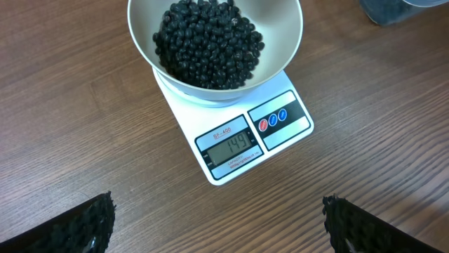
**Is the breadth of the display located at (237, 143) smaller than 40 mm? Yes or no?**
Yes.

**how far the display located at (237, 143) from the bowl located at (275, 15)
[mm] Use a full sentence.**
The display located at (237, 143) and the bowl located at (275, 15) sit about 156 mm from each other.

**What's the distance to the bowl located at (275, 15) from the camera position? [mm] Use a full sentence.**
The range from the camera to the bowl located at (275, 15) is 262 mm.

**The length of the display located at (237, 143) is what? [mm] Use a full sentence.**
Measured end to end, the display located at (237, 143) is approximately 51 mm.

